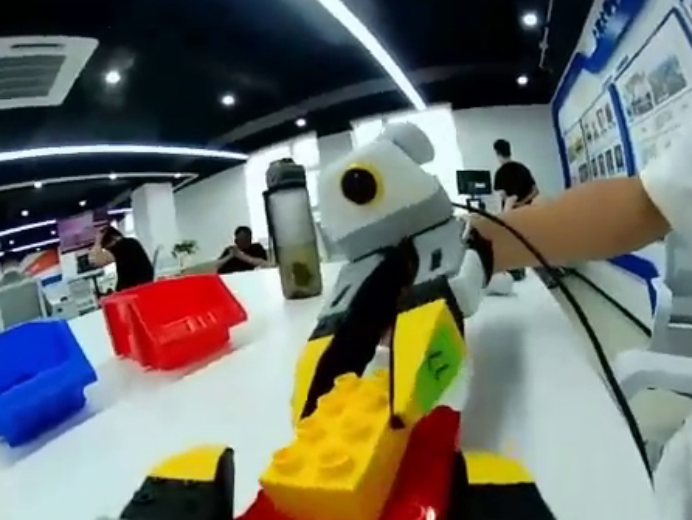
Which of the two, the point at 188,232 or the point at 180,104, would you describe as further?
the point at 188,232

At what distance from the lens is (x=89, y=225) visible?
2369mm

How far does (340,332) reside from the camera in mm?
155

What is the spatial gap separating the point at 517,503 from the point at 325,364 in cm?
9.9

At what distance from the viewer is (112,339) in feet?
1.050

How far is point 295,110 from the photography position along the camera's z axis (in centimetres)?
434.6

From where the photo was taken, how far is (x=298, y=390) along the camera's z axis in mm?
130

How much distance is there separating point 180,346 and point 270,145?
5740mm

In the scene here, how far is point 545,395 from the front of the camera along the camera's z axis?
160mm

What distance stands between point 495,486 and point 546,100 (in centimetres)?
572.7

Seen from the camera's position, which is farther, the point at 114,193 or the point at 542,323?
the point at 114,193

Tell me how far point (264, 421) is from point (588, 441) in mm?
185

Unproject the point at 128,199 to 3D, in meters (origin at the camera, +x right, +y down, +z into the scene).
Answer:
(-4.021, -1.264, 5.088)

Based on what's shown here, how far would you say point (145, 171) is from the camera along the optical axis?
186.26 inches

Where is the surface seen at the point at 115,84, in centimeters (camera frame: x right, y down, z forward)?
(-218.8, -182.7, 228.7)

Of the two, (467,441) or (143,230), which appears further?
(143,230)

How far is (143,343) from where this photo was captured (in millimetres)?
275

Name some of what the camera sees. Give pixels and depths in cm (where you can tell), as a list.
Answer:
- white table (121, 440): 15.4 cm
- red bin (176, 320)
- blue bin (33, 377)
- yellow block (348, 450): 7.7 cm
- bottle (292, 227): 53.8 cm
